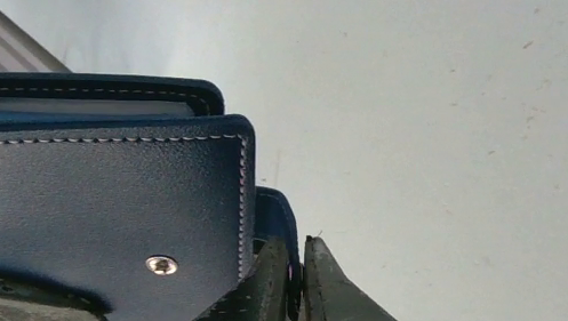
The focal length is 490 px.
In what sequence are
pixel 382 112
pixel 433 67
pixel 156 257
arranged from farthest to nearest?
1. pixel 382 112
2. pixel 433 67
3. pixel 156 257

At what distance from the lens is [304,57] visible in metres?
0.34

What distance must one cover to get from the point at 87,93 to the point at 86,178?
2.0 cm

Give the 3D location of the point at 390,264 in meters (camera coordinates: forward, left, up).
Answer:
(0.339, -0.075, -0.073)

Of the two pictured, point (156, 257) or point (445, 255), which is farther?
point (445, 255)

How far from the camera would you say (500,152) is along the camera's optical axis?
28.3 cm

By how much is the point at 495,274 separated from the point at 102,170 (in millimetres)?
264

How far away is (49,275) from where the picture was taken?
5.59 inches

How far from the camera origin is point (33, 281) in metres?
0.14

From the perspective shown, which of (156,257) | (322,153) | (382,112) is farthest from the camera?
(322,153)

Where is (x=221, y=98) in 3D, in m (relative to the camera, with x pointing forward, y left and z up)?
(0.117, 0.015, 0.014)

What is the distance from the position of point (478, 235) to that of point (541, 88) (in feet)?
0.31

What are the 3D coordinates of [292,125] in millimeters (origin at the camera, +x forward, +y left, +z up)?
(361, -6, 25)

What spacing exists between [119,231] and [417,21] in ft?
0.76

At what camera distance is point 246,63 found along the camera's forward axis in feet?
1.22

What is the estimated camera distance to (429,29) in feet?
0.96

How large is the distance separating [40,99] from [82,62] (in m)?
0.40

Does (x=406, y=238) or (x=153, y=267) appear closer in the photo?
(x=153, y=267)

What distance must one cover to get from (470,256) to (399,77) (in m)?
0.12

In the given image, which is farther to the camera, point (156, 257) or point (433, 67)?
point (433, 67)

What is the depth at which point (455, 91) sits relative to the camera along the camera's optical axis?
29.1cm

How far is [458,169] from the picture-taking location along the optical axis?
0.30 m

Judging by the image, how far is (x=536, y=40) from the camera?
0.26 meters
